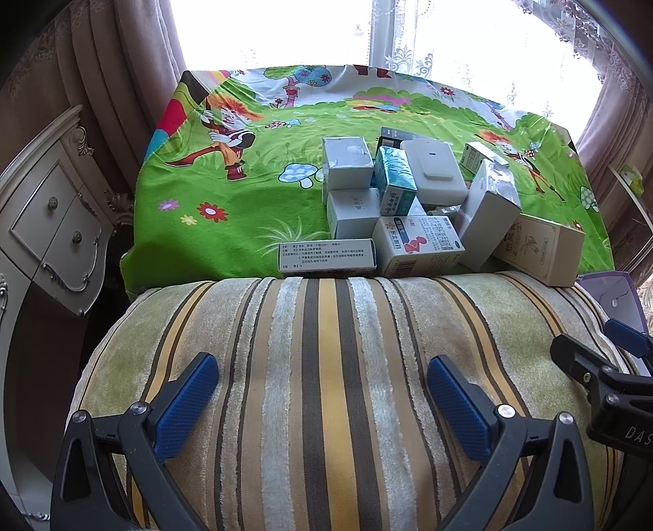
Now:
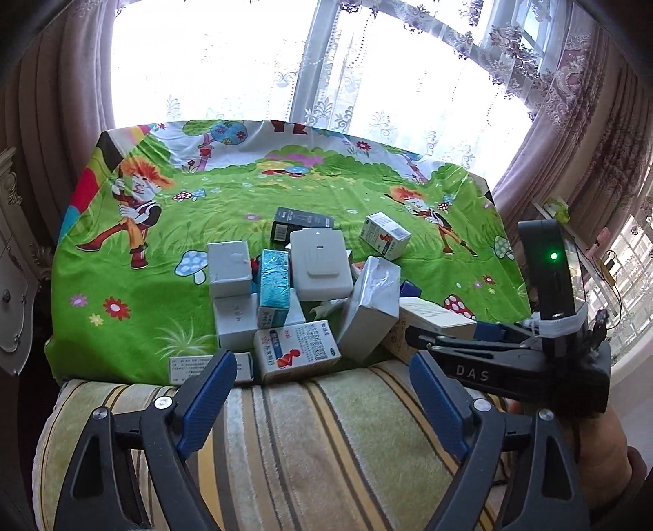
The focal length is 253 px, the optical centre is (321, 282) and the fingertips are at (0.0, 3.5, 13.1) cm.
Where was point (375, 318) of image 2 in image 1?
[499, 209]
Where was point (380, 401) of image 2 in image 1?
[512, 296]
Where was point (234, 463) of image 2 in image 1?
[368, 346]
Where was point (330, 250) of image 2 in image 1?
[442, 158]
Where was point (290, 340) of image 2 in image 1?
[415, 228]
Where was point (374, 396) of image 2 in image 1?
[504, 291]
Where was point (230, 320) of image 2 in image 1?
[349, 208]
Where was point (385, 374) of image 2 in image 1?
[507, 277]
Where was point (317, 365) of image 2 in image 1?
[442, 256]
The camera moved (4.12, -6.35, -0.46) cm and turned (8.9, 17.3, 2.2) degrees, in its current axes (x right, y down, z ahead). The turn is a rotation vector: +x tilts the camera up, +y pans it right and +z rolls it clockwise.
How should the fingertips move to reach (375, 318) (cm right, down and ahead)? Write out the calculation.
Same point in image 1: (499, 209)
Lens distortion: too large to triangulate
Depth by eye ≈ 20.2 cm
Right of the camera ≈ 4.4 cm
Down from the camera ≈ 3.0 cm
From the fingertips = (right, down, depth) - fingertips = (4.4, 3.0, 20.2) - (0.0, 3.5, 13.1) = (4.4, -0.5, 7.1) cm
Is that point where the fingertips would close? no
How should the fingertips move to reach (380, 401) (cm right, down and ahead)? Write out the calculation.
Same point in image 1: (512, 296)
Lens distortion: too large to triangulate
Depth by eye ≈ 17.3 cm
Right of the camera ≈ 4.5 cm
Down from the camera ≈ 9.0 cm
From the fingertips = (right, down, depth) - fingertips = (4.5, 9.0, 17.3) - (0.0, 3.5, 13.1) = (4.5, 5.5, 4.2) cm
Is that point where the fingertips would close? no
